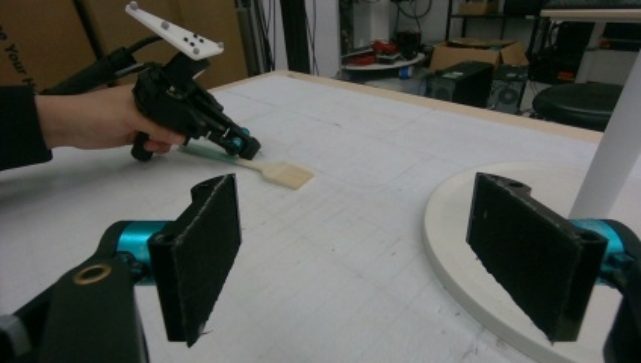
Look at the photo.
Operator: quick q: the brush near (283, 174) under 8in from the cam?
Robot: No
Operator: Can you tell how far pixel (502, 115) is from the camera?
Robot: Approximately 438mm
